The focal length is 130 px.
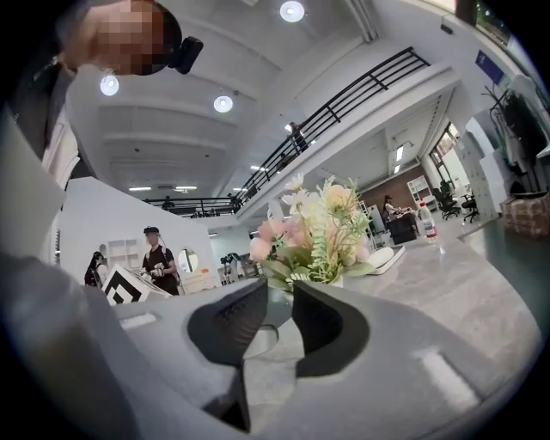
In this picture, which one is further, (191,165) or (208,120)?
(191,165)

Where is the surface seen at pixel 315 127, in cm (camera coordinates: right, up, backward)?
(98.2, 229.8, -293.6)

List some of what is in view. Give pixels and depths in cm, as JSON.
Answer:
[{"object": "flowers", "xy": [314, 231], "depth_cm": 13.4}]

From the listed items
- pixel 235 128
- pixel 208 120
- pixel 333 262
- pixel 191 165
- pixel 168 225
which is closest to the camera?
pixel 333 262

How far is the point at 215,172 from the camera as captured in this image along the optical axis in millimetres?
7187

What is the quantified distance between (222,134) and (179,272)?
579.1cm

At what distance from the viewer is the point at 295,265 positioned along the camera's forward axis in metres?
0.139

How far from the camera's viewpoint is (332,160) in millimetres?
2731

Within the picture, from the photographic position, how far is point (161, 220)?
2599mm

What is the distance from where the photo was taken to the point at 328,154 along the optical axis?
2.577m

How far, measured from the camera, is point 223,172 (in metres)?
7.031

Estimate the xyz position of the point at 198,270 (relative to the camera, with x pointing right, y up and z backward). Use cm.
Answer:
(-196.5, -133.8, -277.6)

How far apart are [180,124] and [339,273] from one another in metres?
6.769

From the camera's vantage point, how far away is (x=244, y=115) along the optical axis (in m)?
4.667

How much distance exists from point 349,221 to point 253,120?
5978 millimetres

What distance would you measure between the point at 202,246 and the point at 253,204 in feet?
7.542

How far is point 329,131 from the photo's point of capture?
2398mm

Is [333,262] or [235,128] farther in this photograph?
[235,128]
